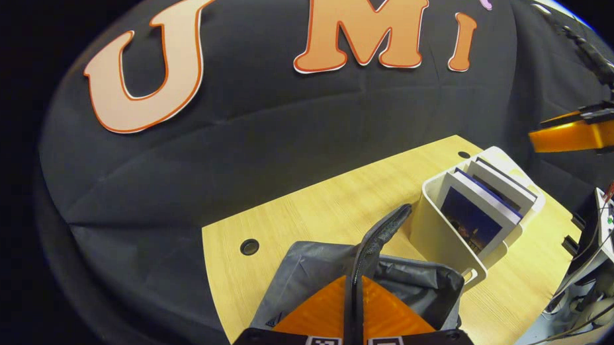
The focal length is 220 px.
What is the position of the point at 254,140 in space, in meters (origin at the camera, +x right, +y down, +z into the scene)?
(-0.128, -0.088, 0.495)

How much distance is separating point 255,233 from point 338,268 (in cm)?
27.1

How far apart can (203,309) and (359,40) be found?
87.7 centimetres

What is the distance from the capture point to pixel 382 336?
0.059 meters

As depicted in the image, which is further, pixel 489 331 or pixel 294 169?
pixel 294 169

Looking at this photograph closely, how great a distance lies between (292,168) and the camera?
60.5 centimetres

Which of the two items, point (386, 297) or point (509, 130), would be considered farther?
point (509, 130)

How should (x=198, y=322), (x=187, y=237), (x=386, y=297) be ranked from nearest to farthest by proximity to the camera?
(x=386, y=297)
(x=198, y=322)
(x=187, y=237)

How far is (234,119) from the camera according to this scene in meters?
0.437

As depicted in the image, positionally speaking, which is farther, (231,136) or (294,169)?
(294,169)

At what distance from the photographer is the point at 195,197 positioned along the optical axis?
52.4 centimetres

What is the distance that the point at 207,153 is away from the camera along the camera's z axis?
460 millimetres

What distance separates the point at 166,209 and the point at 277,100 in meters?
0.433

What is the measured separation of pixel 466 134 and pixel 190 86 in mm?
1160

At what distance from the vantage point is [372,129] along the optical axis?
0.621 metres

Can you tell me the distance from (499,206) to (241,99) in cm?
53.1

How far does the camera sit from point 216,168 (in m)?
0.499

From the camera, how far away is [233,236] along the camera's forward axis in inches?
22.57

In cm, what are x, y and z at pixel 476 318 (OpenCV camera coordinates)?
(34.4, 35.1, 22.9)

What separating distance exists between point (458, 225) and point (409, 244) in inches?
6.59

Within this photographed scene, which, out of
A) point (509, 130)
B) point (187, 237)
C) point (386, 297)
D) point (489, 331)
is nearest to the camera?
point (386, 297)

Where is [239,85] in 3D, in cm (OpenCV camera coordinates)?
(-14.5, -20.3, 38.9)

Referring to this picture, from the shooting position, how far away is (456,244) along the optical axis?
298mm
